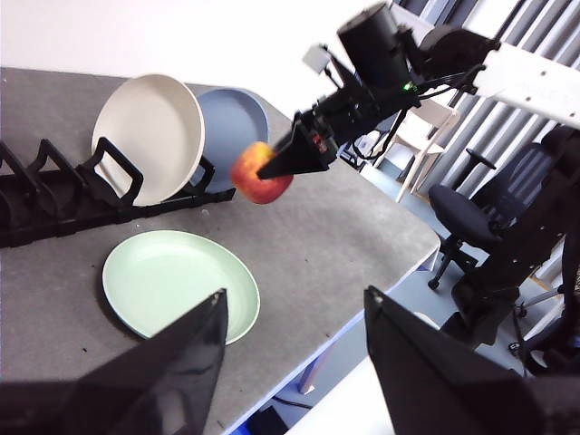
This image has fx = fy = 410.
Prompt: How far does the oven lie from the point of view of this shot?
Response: Not in the image

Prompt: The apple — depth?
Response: ~0.499m

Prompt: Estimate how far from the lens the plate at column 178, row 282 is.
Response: ~0.550m

